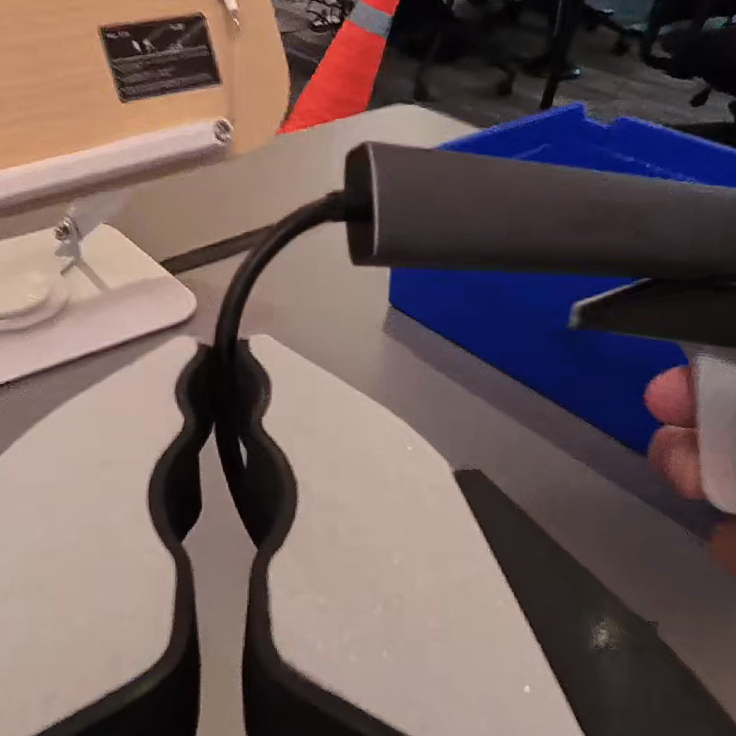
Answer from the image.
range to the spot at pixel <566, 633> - 7.8 centimeters
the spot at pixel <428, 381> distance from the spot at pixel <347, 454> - 38.3 centimeters
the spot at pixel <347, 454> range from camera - 9.8 centimeters
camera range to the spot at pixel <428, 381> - 48.0 centimeters
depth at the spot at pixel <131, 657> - 6.7 centimeters
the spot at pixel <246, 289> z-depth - 13.6 centimeters
